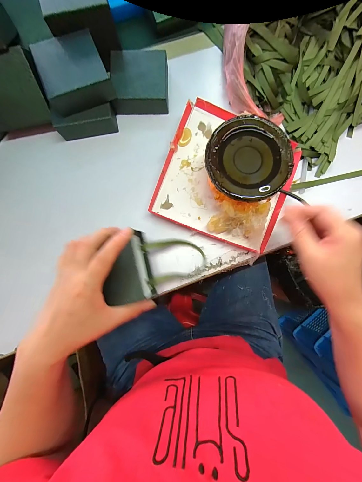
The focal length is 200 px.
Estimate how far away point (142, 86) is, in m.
0.334
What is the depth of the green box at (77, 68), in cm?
30.9
